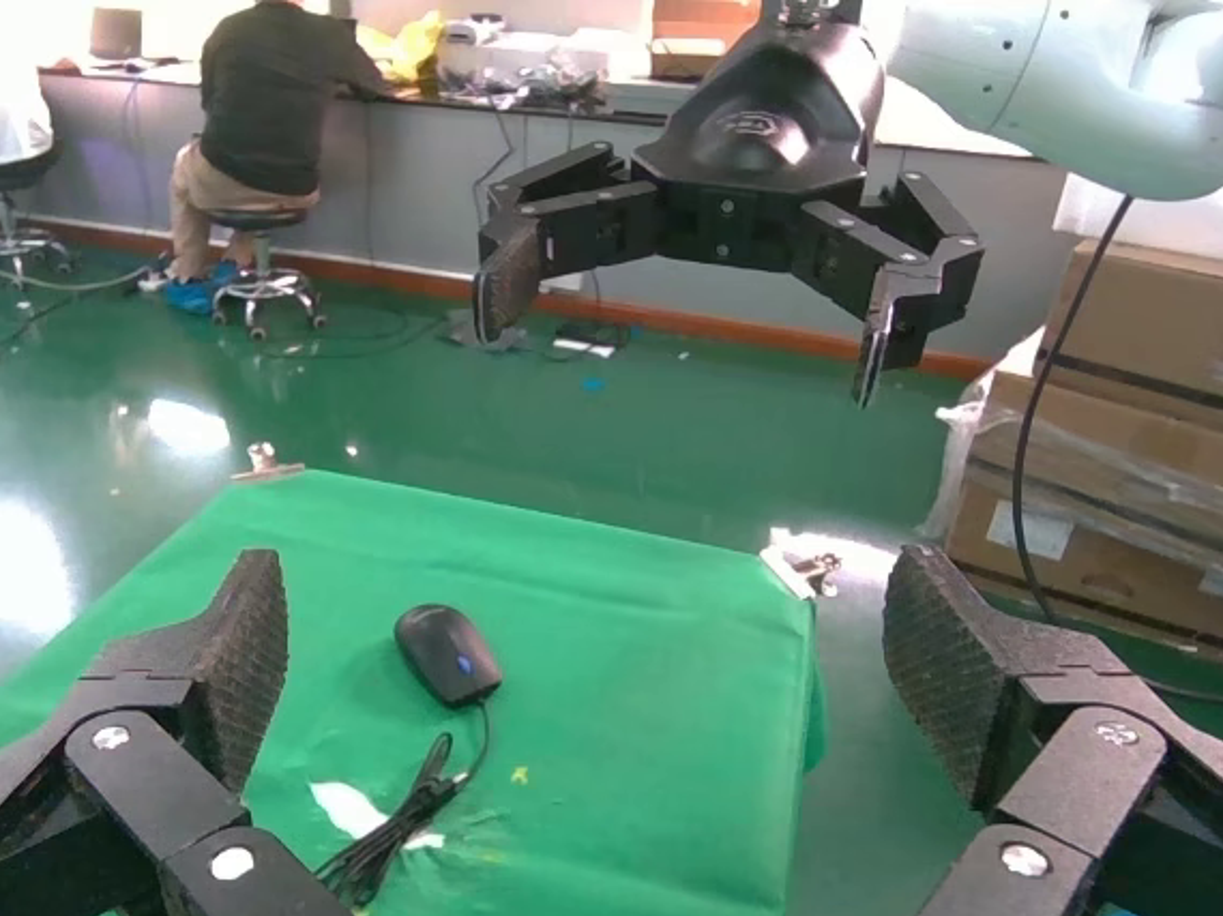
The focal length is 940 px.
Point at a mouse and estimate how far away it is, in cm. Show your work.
Location: (447, 648)
Edge pixels: (415, 677), (481, 633)
Apparent size = √((481 − 415)² + (677 − 633)²) = 79 px
Actual size ≈ 6.3 cm
Distance = focal length × actual size ÷ apparent size = 940 × 6.3 ÷ 79 = 75.0 cm
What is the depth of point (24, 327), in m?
3.317
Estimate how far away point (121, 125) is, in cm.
374.9
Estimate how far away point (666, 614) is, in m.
0.814
